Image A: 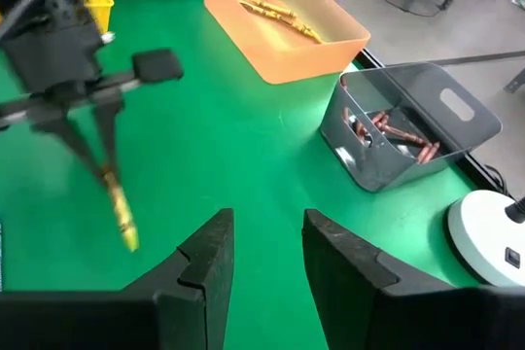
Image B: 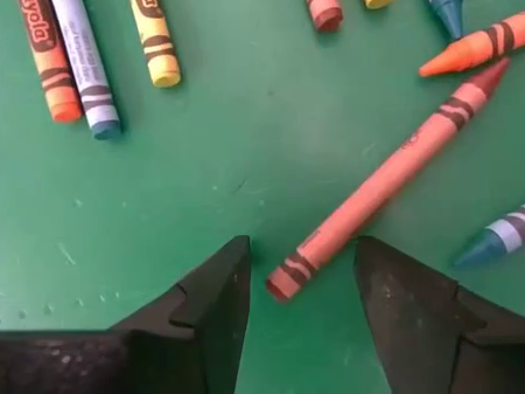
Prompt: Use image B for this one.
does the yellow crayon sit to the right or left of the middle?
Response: left

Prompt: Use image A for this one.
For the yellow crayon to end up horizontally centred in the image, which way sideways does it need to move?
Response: right

